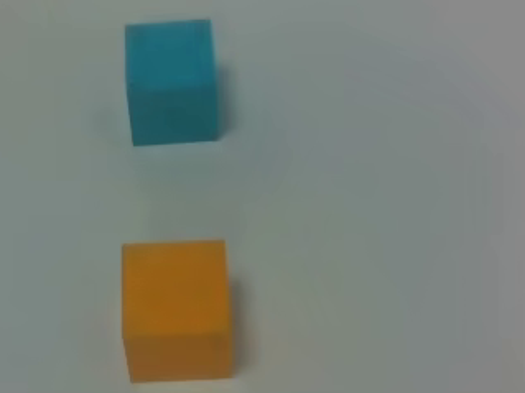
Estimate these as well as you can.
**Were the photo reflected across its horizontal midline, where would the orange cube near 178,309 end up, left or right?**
Left.

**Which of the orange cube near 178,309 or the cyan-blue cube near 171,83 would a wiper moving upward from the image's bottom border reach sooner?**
The orange cube.

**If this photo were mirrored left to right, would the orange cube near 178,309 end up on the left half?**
No.

